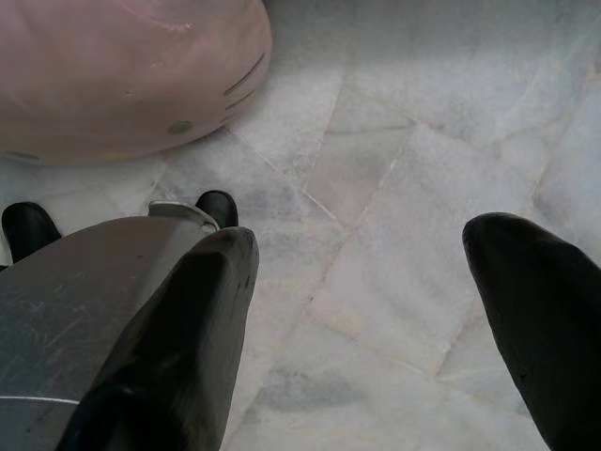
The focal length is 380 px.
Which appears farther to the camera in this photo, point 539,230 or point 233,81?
point 233,81

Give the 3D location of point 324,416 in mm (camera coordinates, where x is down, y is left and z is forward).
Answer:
(348, -45, 668)

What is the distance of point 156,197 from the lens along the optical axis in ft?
1.924

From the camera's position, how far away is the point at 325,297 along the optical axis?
63.1 centimetres

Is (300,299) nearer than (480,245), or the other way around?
(480,245)

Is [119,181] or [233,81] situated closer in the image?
[233,81]

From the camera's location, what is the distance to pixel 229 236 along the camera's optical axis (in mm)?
82

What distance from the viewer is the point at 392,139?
601 millimetres

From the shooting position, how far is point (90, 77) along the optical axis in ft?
1.089

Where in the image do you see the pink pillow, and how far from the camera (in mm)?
[122, 75], 340 mm

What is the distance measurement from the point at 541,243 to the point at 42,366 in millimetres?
112

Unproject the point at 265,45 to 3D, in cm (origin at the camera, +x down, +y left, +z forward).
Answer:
(-20.1, 3.9, 43.9)

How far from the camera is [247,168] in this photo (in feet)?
1.929

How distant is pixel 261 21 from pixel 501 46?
405mm

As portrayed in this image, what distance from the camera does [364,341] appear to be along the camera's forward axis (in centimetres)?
65.0

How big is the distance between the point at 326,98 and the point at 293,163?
112 millimetres

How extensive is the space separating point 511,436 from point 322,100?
0.705 metres

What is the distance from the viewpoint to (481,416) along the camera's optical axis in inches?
27.49
